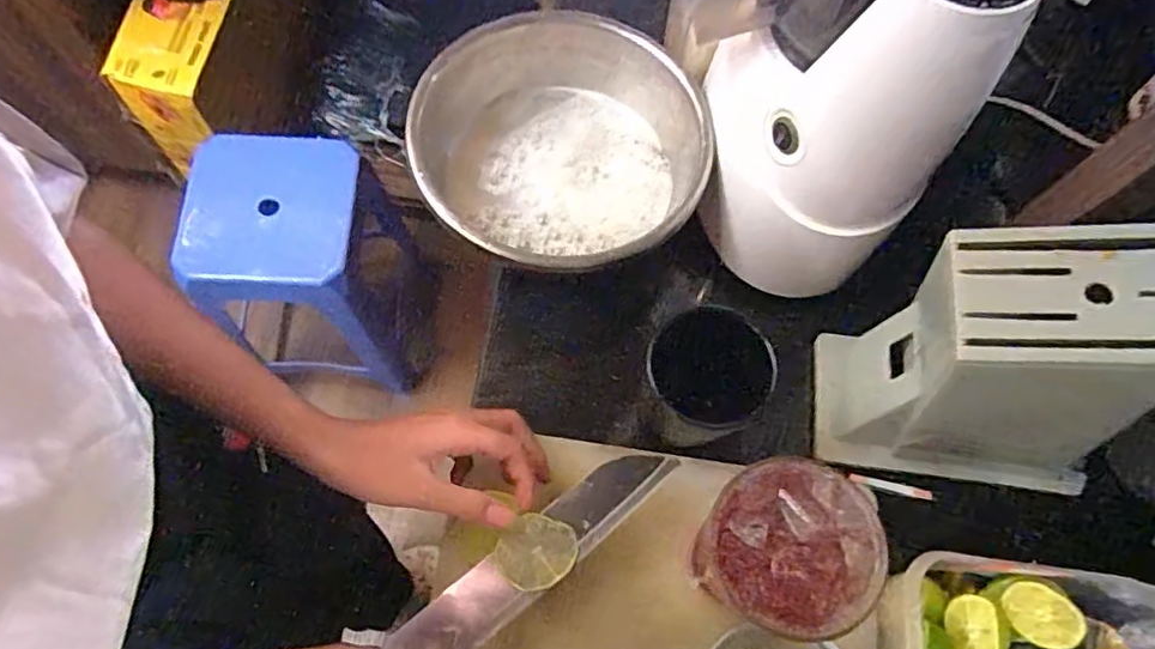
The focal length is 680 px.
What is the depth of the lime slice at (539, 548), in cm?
41.7
